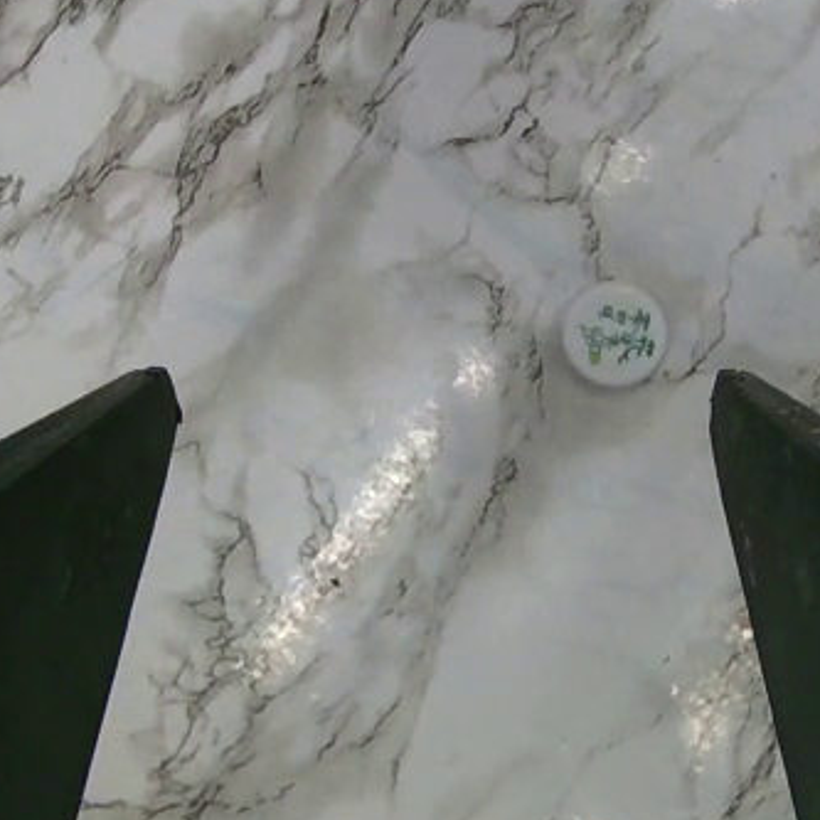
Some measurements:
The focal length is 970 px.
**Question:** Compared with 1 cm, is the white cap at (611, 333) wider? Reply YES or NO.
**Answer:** YES

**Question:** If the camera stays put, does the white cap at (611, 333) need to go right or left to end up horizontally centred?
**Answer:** Left

